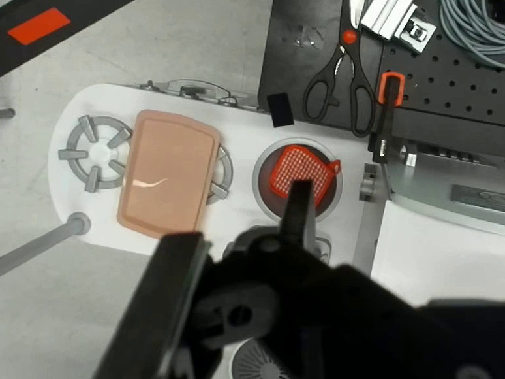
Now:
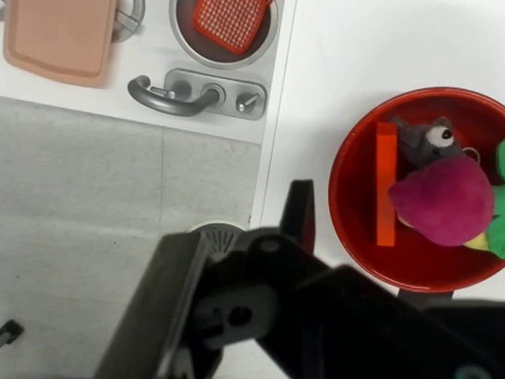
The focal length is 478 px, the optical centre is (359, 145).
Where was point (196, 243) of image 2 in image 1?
on the gripper
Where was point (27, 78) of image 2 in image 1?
[132, 234]
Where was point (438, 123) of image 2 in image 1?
hidden
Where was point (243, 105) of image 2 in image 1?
hidden
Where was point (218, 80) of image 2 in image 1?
hidden
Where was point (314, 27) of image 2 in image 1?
[395, 272]
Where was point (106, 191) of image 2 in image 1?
hidden
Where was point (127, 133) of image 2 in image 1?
hidden
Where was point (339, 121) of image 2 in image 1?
hidden
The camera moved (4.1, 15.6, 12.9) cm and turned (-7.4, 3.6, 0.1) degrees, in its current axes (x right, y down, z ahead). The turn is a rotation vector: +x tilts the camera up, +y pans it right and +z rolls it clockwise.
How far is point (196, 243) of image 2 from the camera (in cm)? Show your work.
In image 1: it moves with the camera, so can't triangulate
Estimated depth ≈ 11.3 cm
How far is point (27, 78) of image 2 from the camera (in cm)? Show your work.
In image 1: (132, 234)
Lens distortion: small
Without the rotation = (132, 234) rotated by (7.4, -3.6, -0.1) degrees = (98, 174)
Disparity in y = 174 − 78 = 96 px
Pixels from centre = 174 − 145 = 29 px
Depth = (focal length × move down − pixels from centre × move ahead) / disparity = (478 × 15.6 − 29 × 12.9) / 96 = (7456.8 − 374.1) / 96 = 7082.7 / 96 = 73.8 cm
